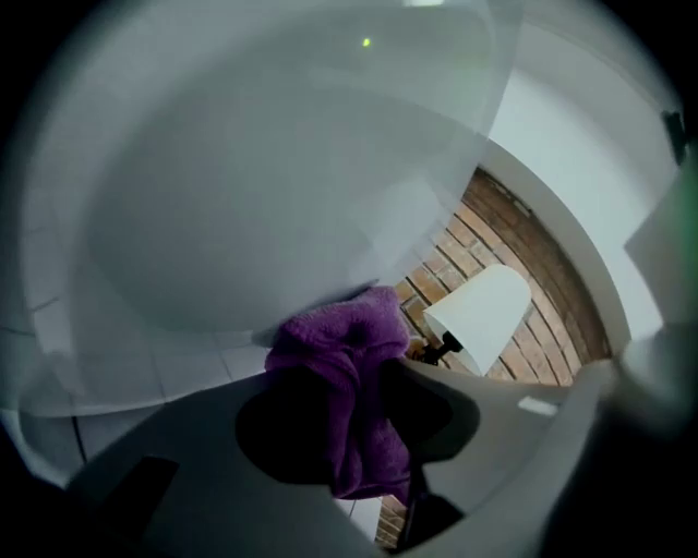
Q: Which is nearer in depth, the point at (436, 322) or the point at (421, 322)?
A: The point at (436, 322)
Q: dist the point at (421, 322) to the point at (483, 344) in mm? A rough figure will do.
A: ~179 mm
Q: Find the depth of the point at (473, 216). (in mm) A rough figure will do.
A: ~399 mm
Q: Find which of the point at (435, 287) and the point at (316, 316) lies farther from the camera.
A: The point at (435, 287)
Q: How far does the point at (483, 344) lie from the point of view of this shot in mm? A rough figure will do.
A: ~197 mm
